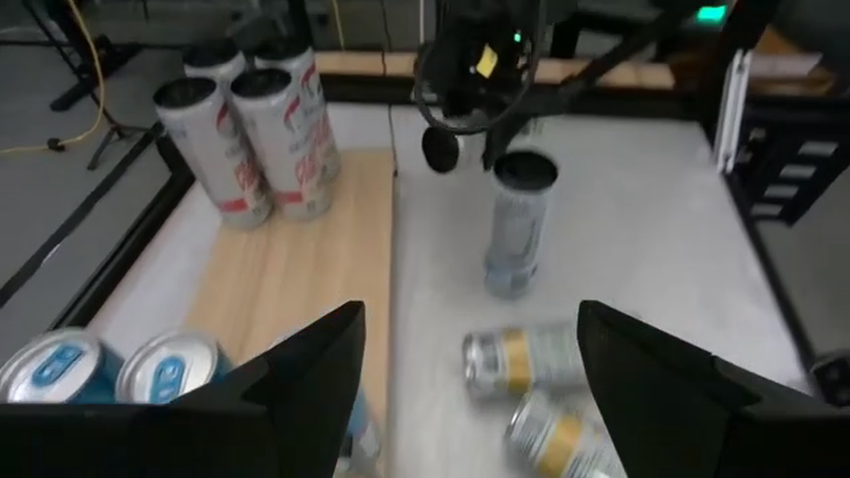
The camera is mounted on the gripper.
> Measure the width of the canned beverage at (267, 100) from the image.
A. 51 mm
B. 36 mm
A.
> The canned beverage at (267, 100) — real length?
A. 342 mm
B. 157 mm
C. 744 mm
B.
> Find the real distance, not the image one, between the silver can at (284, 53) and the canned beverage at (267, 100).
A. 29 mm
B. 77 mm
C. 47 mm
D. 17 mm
B.
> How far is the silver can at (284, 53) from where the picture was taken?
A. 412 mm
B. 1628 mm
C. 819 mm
A.
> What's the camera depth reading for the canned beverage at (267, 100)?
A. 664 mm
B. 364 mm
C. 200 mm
B.
